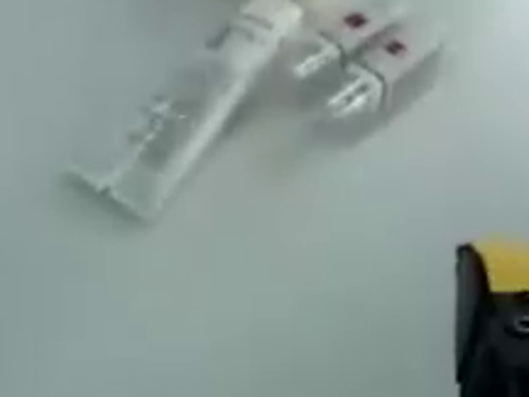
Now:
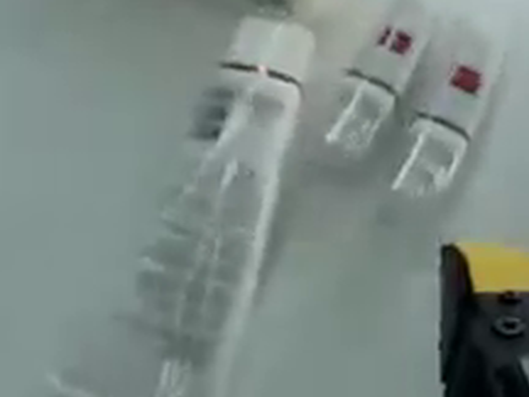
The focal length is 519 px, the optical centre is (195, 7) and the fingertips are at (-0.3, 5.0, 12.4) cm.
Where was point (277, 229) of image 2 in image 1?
[239, 112]
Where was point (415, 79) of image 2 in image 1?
[362, 45]
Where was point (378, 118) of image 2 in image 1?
[324, 57]
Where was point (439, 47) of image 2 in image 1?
[389, 29]
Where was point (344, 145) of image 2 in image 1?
[296, 69]
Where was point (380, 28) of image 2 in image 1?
[350, 13]
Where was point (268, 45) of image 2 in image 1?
[265, 6]
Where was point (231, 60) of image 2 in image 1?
[240, 14]
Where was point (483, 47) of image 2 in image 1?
[420, 33]
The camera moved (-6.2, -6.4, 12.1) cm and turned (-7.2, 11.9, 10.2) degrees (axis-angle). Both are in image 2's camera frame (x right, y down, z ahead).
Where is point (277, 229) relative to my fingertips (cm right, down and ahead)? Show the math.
Same point in image 1: (239, 112)
Lens distortion: too large to triangulate
Estimated depth ≈ 19.6 cm
Right of the camera ≈ 3.3 cm
Down from the camera ≈ 9.0 cm
Offset = (right, down, depth) - fingertips = (3.3, 9.0, 19.6) - (-0.3, 5.0, 12.4) = (3.6, 4.0, 7.2) cm
Would closing now pinch that exact spot? no
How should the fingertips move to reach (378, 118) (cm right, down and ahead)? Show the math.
Same point in image 1: (324, 57)
Lens distortion: noticeable, but triangulation still works here
Corrected for the turn = (324, 57) rotated by (7.2, -11.9, -10.2) degrees = (215, -22)
Shift in x = 215 - 378 = -163 px
Pixels from centre = 215 - 195 = 20 px
Depth = (focal length · move right - pixels from centre · move ahead) / shift = (519 · (-6.2) - 20 · 12.1) / (-163) = (-3217.8 - 242) / (-163) = -3459.8 / (-163) = 21.2 cm
Right of the camera ≈ 7.9 cm
Down from the camera ≈ 4.8 cm
Offset = (right, down, depth) - fingertips = (7.9, 4.8, 21.2) - (-0.3, 5.0, 12.4) = (8.2, -0.2, 8.8) cm
Would closing now pinch that exact spot? no
